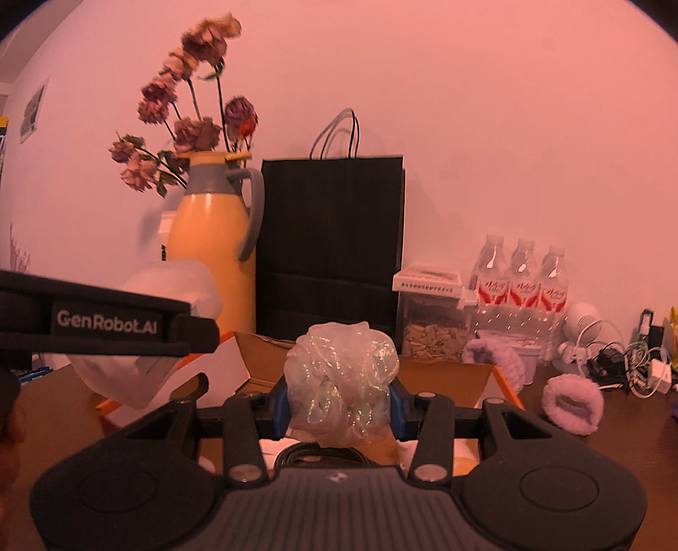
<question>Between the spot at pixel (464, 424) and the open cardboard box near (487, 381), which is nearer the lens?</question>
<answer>spot at pixel (464, 424)</answer>
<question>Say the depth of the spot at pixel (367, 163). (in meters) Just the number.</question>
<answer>0.453</answer>
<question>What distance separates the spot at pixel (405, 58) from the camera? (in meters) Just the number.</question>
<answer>0.482</answer>
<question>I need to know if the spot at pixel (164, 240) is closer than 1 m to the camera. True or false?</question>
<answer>true</answer>
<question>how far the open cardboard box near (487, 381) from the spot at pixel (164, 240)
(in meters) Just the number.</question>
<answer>0.559</answer>
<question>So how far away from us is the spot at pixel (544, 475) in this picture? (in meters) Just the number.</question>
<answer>0.048</answer>
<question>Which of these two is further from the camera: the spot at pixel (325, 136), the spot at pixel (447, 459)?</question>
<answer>spot at pixel (325, 136)</answer>
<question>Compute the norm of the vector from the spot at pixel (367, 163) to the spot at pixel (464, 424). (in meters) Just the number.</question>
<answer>0.446</answer>
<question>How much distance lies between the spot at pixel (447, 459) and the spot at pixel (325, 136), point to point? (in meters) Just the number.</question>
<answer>0.629</answer>
